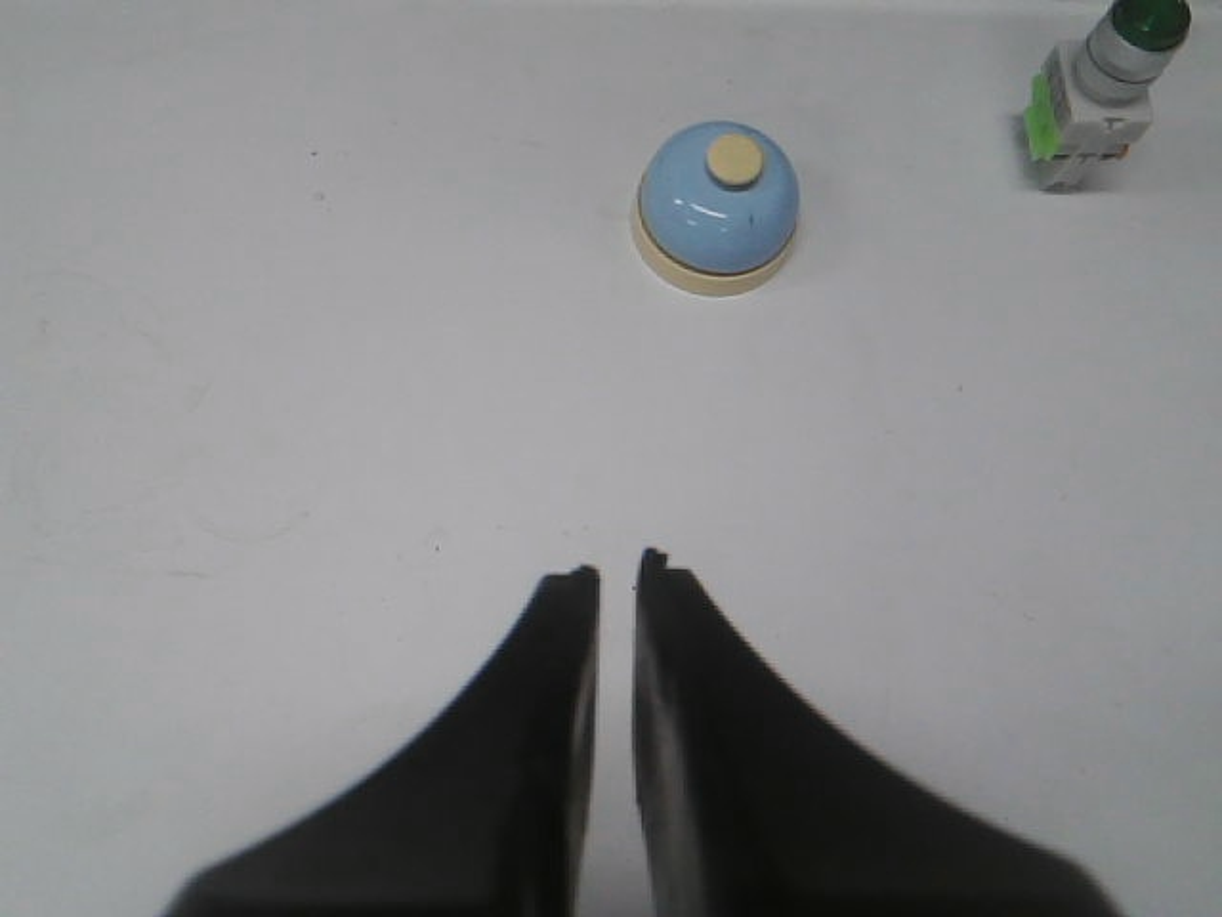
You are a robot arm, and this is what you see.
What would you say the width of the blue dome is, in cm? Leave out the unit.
5.7
